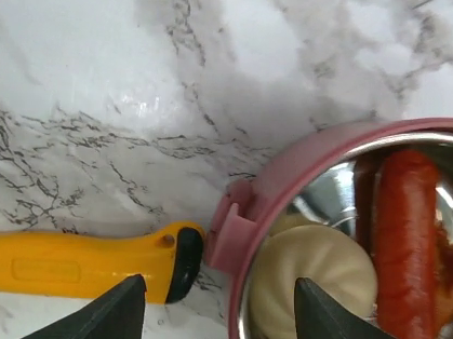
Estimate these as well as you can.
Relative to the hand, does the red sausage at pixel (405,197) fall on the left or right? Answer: right
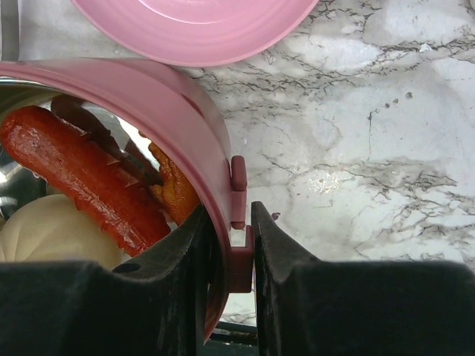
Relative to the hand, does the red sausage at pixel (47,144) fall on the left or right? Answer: left
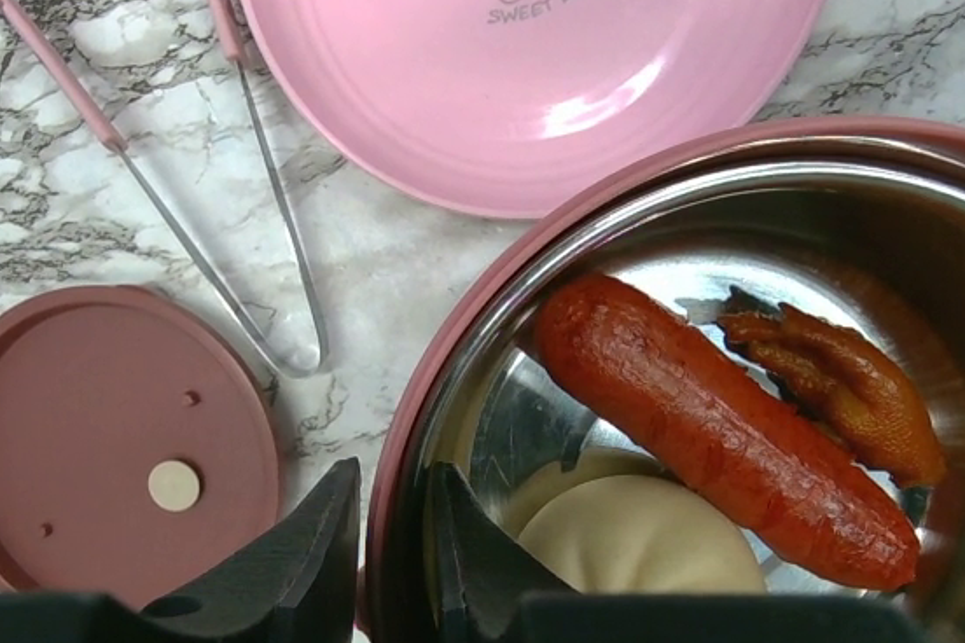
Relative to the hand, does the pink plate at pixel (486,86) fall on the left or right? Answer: right
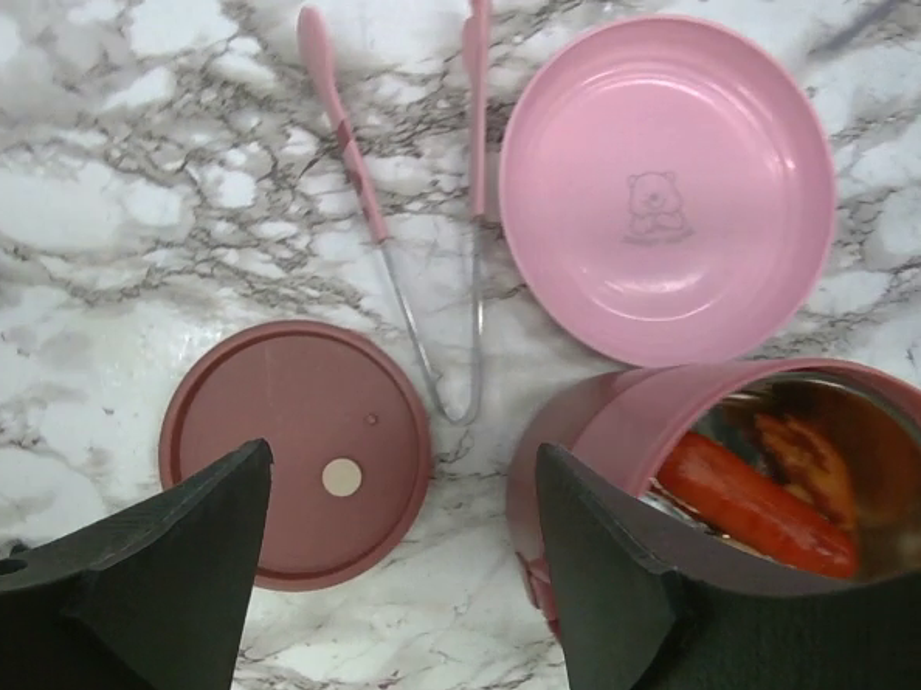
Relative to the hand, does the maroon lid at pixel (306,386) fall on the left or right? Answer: left
